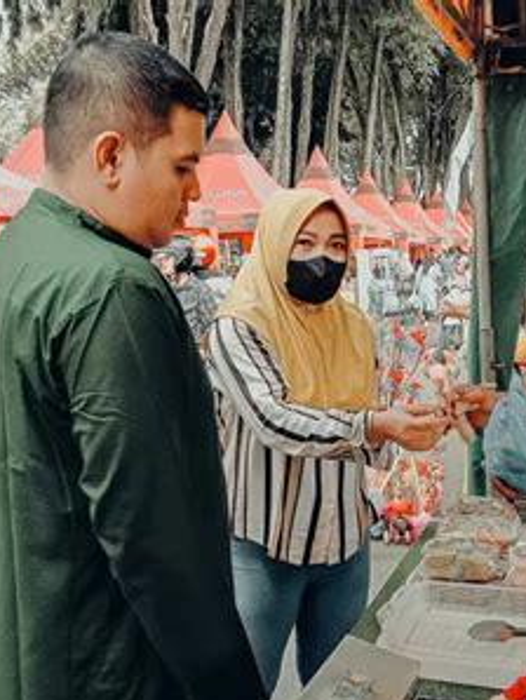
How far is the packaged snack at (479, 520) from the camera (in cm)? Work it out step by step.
Edges: (445, 511), (520, 525)
True span ≈ 18.6 cm
Span in pixels = sqrt((520 - 445)^2 + (525 - 511)^2) = 76 px
Focal length ≈ 870 px
Depth = focal length * true span / span in pixels = 870 * 18.6 / 76 = 212.9 cm
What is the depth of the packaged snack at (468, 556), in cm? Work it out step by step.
Edges: (421, 556), (506, 561)
True span ≈ 18.7 cm
Span in pixels = sqrt((506 - 421)^2 + (561 - 556)^2) = 85 px
Depth = focal length * true span / span in pixels = 870 * 18.7 / 85 = 191.4 cm
